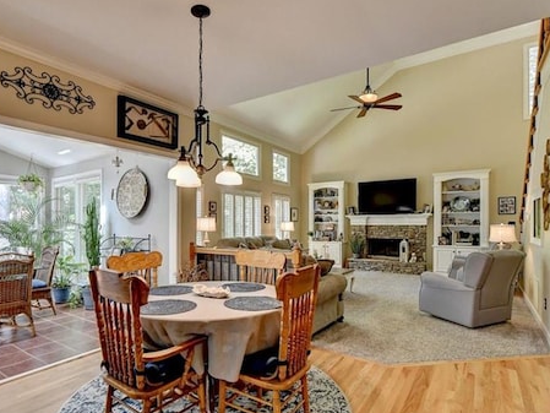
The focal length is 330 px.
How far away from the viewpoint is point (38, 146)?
5655mm

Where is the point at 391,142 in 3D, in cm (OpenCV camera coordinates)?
(300, -166, 937)

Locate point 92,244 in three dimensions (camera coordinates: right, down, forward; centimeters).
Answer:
(-282, 59, 483)

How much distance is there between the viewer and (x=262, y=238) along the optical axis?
23.8ft

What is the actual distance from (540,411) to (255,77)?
12.1 ft

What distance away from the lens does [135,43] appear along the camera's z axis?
110 inches

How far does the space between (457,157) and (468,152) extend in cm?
24

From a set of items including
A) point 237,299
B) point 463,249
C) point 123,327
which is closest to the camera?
point 123,327

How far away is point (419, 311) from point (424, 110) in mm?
5737

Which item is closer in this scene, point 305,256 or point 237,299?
point 237,299

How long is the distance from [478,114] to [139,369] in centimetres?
909

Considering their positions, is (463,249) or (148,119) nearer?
(148,119)

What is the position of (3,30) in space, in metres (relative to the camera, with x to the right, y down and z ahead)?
(-2.13, -1.38, 2.44)

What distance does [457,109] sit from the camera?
28.4 ft

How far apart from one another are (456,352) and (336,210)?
21.4 feet

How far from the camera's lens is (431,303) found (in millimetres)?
4853

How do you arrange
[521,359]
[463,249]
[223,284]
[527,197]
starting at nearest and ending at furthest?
[223,284]
[521,359]
[527,197]
[463,249]

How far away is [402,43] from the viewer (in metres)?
3.10

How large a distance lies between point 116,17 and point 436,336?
14.8ft

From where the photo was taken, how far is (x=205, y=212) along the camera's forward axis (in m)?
6.38

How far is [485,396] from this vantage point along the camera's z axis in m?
2.73

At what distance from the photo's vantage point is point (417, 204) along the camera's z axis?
9.00 meters

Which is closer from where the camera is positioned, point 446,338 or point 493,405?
point 493,405
